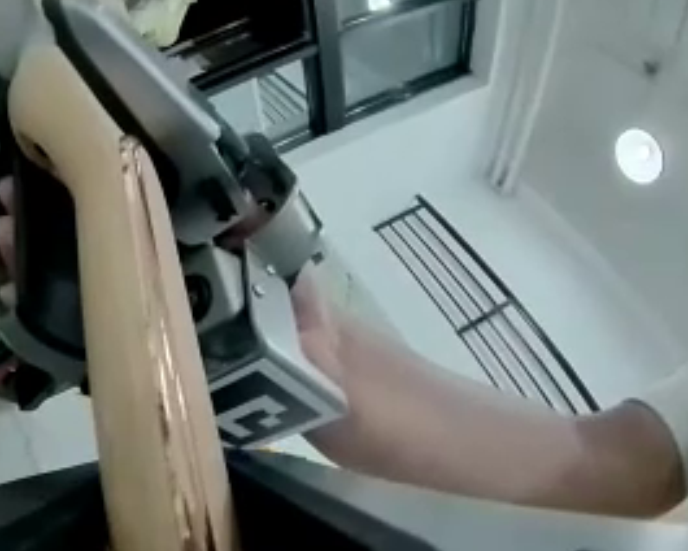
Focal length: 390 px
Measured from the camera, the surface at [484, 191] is 478.9 cm away.
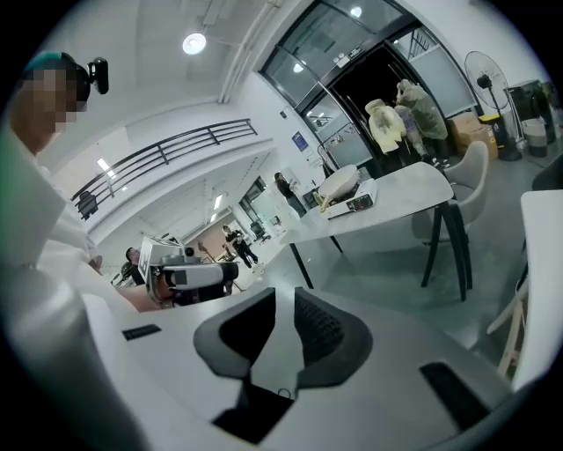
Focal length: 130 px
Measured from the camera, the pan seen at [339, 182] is 76.5 cm away.
